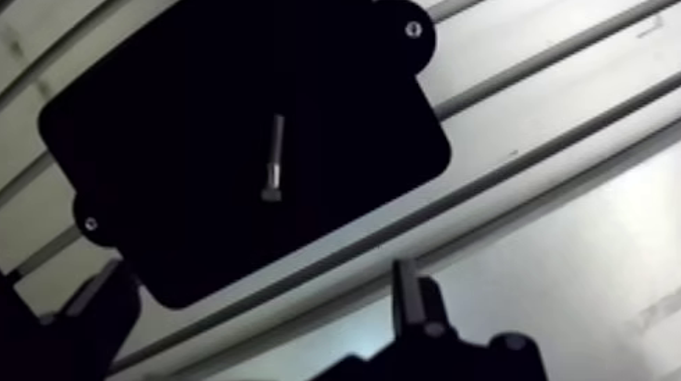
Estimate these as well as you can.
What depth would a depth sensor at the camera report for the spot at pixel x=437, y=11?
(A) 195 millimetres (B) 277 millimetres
B
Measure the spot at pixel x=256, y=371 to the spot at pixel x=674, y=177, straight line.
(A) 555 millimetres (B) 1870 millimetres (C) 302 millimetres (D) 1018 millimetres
C
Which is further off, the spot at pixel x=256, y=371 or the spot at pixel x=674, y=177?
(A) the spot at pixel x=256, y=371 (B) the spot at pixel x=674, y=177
A
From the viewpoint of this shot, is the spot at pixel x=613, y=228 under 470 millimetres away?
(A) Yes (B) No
A
